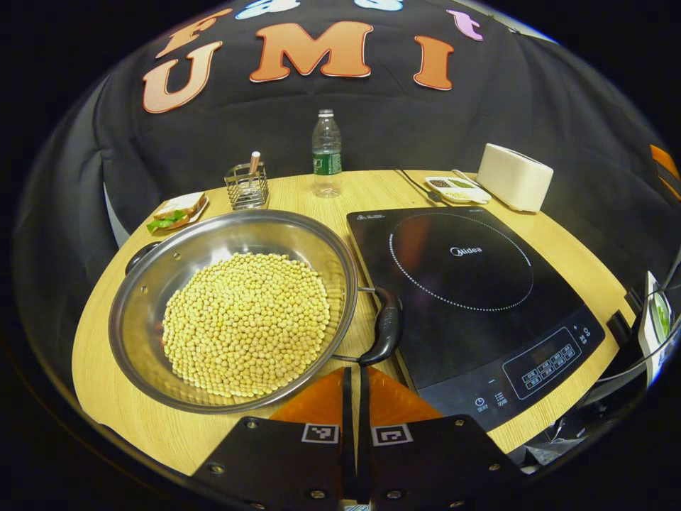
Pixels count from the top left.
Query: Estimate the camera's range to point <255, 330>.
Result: 21.3 cm
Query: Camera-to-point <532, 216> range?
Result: 45.2 cm
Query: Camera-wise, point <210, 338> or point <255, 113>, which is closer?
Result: Point <210, 338>
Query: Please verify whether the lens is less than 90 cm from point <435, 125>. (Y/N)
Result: Y
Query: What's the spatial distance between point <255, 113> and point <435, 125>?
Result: 60.2 cm
